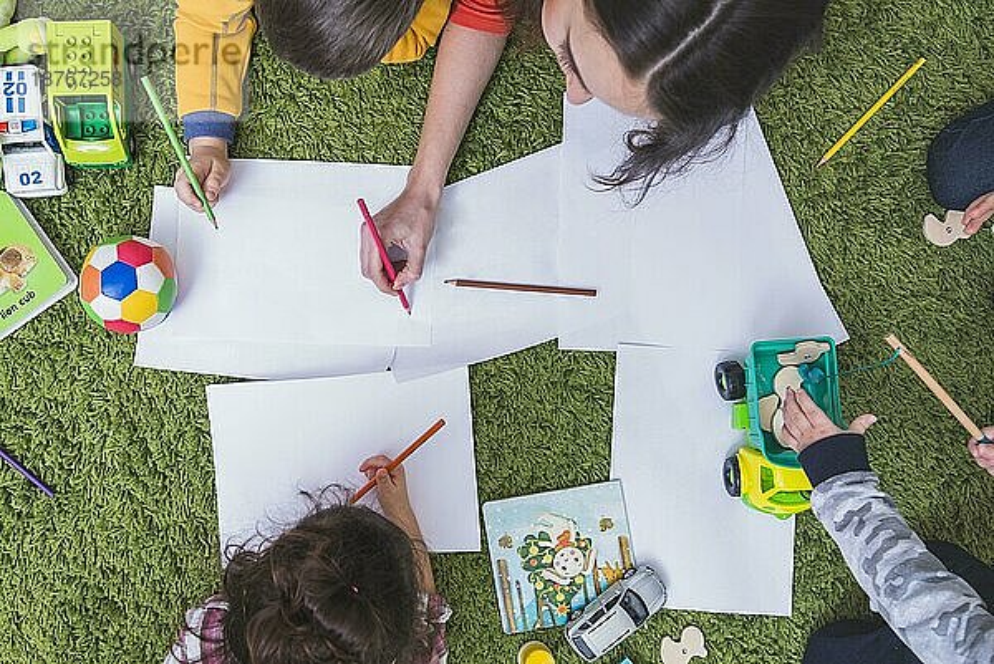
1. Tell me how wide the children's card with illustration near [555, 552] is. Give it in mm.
151
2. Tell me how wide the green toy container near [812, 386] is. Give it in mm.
113
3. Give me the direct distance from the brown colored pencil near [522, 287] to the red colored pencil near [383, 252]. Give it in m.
0.181
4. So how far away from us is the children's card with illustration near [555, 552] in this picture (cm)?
183.4
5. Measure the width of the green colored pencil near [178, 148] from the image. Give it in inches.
0.3
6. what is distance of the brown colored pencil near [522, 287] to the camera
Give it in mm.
1831
